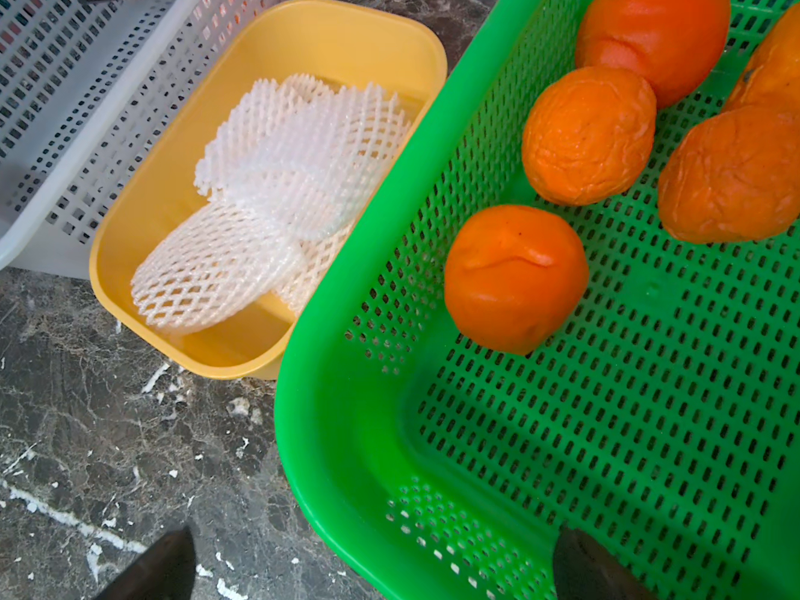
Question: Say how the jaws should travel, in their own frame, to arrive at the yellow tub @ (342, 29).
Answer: 0.9 inches left, then 5.2 inches up, then 10.9 inches forward

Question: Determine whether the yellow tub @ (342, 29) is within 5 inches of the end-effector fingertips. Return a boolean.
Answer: False

